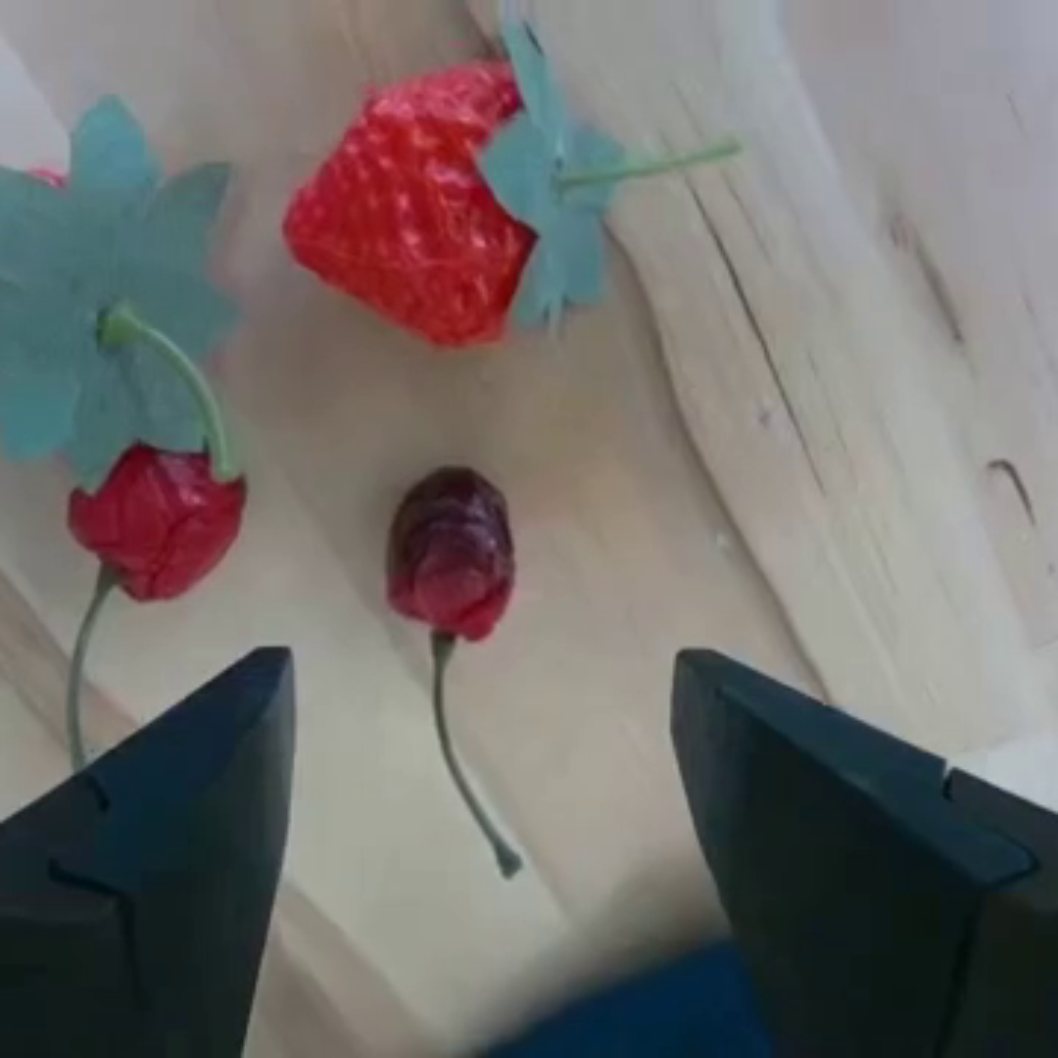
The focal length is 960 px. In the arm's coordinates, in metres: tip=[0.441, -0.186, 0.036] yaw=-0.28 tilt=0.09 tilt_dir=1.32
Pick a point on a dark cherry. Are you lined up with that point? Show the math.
Dark cherry: pixel (448, 551)
Going straight down, the gripper lands at: (497, 615)
Error right in the picture: about -0.007 m
Error up in the picture: about 0.009 m
Picture right, in the arm's axes = (cos(yaw), sin(yaw)) = (cos(-0.28), sin(-0.28)) = (0.961, -0.276)
Picture up, in the arm's axes = (-sin(yaw), cos(yaw)) = (0.276, 0.961)
Move = error right * picture right + error up * picture up = -0.007 * (0.961, -0.276) + 0.009 * (0.276, 0.961) = (-0.004, 0.011) m
Goal = tip + move = (0.441, -0.186) + (-0.004, 0.011) = (0.437, -0.175) m
Length of the move = sqrt((-0.004)^2 + 0.011^2) = 0.012 m
Lined up (within 0.02 m)? 0.012 < 0.02, so yes
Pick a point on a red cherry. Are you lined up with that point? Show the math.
Red cherry: pixel (157, 521)
Going straight down, the gripper lands at: (497, 615)
Error right in the picture: about -0.046 m
Error up in the picture: about 0.014 m
Picture right, in the arm's axes = (cos(yaw), sin(yaw)) = (cos(-0.28), sin(-0.28)) = (0.961, -0.276)
Picture up, in the arm's axes = (-sin(yaw), cos(yaw)) = (0.276, 0.961)
Move = error right * picture right + error up * picture up = -0.046 * (0.961, -0.276) + 0.014 * (0.276, 0.961) = (-0.040, 0.026) m
Goal = tip + move = (0.441, -0.186) + (-0.040, 0.026) = (0.401, -0.160) m
Length of the move = sqrt((-0.040)^2 + 0.026^2) = 0.048 m
Lined up (within 0.02 m)? 0.048 >= 0.02, so no
